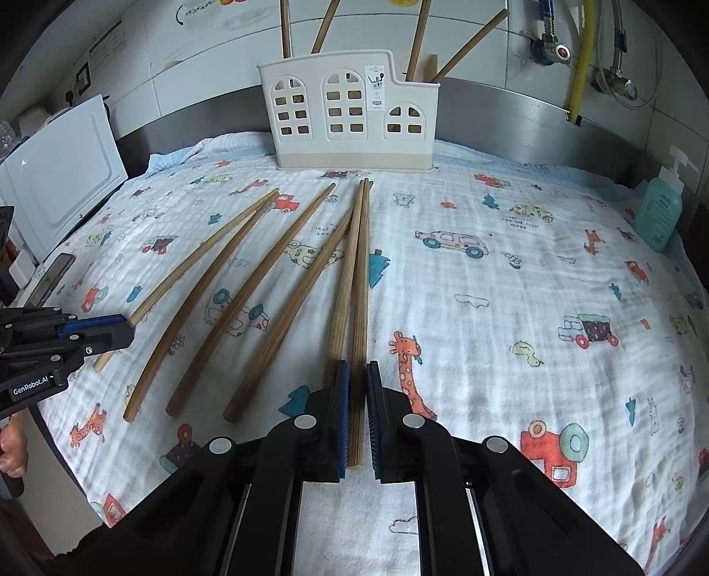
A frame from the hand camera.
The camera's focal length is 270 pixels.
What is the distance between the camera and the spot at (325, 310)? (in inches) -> 6.1 in.
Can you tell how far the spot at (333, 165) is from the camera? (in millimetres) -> 288 mm.
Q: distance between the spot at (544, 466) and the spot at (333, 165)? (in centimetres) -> 32.9 cm.
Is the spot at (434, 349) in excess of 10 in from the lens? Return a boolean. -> False
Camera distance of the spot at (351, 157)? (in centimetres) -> 27.6 cm.
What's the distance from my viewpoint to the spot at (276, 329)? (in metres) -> 0.145 m.
